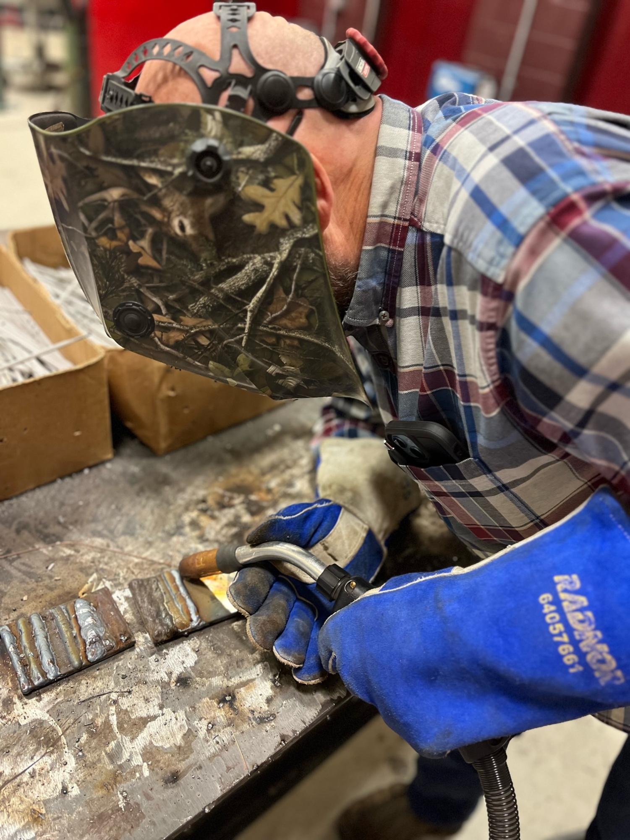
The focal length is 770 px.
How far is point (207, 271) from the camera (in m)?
0.617
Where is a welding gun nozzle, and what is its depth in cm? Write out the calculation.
Pixel: (210, 562)
Edge pixels: (180, 569), (235, 556)
Size in the image = √((235 - 180)² + (569 - 556)²) = 57 px
True size ≈ 5.7 cm
Depth = focal length · true size / size in the image = 770 · 5.7 / 57 = 77.0 cm
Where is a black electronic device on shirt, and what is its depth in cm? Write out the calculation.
Pixel: (422, 444)
Edge pixels: (385, 437), (467, 453)
Size in the image = √((467 - 385)² + (453 - 437)²) = 84 px
True size ≈ 7.7 cm
Depth = focal length · true size / size in the image = 770 · 7.7 / 84 = 70.6 cm
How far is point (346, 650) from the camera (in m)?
0.678
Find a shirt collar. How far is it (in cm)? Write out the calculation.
Pixel: (387, 215)
Edge pixels: (369, 324), (406, 106)
Size in the image = √((406 - 369)² + (324 - 106)²) = 221 px
True size ≈ 18.6 cm
Depth = focal length · true size / size in the image = 770 · 18.6 / 221 = 64.8 cm
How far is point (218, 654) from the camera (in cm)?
74.4
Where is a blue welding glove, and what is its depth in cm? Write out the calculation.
Pixel: (328, 538)
Edge pixels: (263, 649), (382, 444)
Size in the image = √((382 - 263)² + (649 - 444)²) = 237 px
True size ≈ 25.0 cm
Depth = focal length · true size / size in the image = 770 · 25.0 / 237 = 81.2 cm
